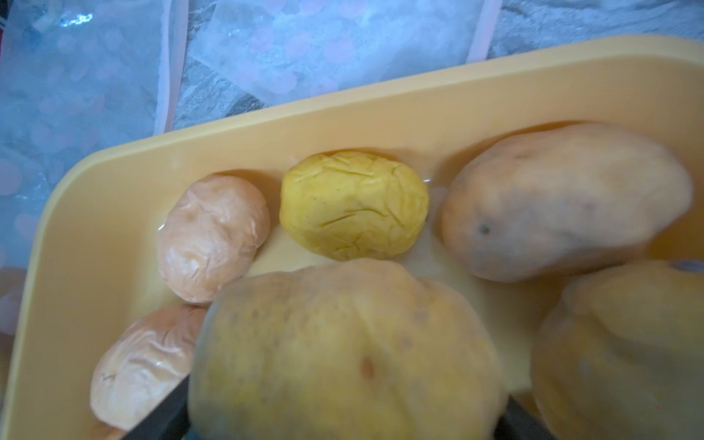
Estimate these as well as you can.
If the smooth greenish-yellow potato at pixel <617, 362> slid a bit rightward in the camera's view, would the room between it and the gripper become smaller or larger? Larger.
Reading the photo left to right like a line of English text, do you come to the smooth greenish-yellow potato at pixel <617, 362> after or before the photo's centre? After.
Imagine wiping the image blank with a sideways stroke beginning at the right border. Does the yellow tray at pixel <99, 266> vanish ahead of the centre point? No.
